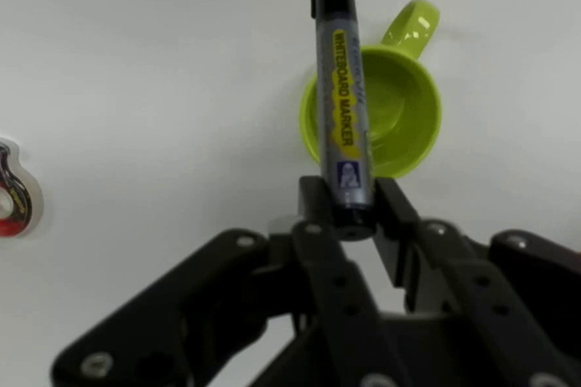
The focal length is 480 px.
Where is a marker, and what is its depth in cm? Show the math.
Pixel: (341, 91)
Opposite edges: (317, 96), (364, 93)
Span in pixels = √((364 − 317)² + (96 − 93)²) = 47 px
True span ≈ 1.8 cm
Distance = focal length × true span ÷ span in pixels = 480 × 1.8 ÷ 47 = 18.4 cm
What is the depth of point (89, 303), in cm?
45.9
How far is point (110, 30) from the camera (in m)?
0.39
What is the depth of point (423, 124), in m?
0.32
